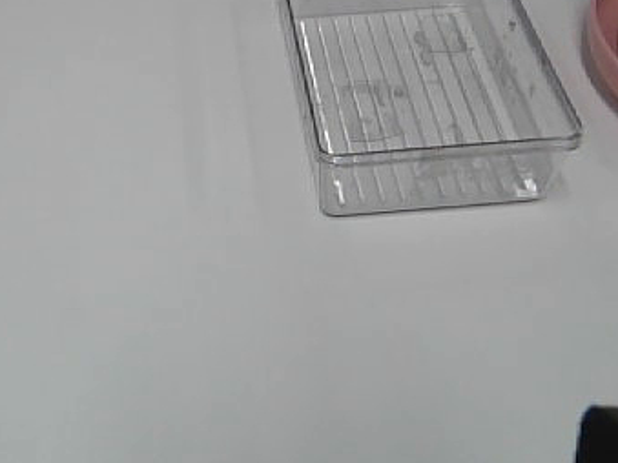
Q: Which is further off, the surface at <310, 436> or the surface at <237, 239>?
A: surface at <237, 239>
Q: how much further is the surface at <336, 55> than the surface at <566, 265> from the cam
(Unit: metres) Just the number.
A: 0.101
Q: Distance of the surface at <434, 216> from the lens? (Unit: metres) Just the number.
A: 0.484
Q: What's the camera's distance to the surface at <549, 228>? (Unit: metres) Just the number.
A: 0.481
Q: What distance is the surface at <411, 177> from the camera at? (Unit: metres) Just the number.
A: 0.466
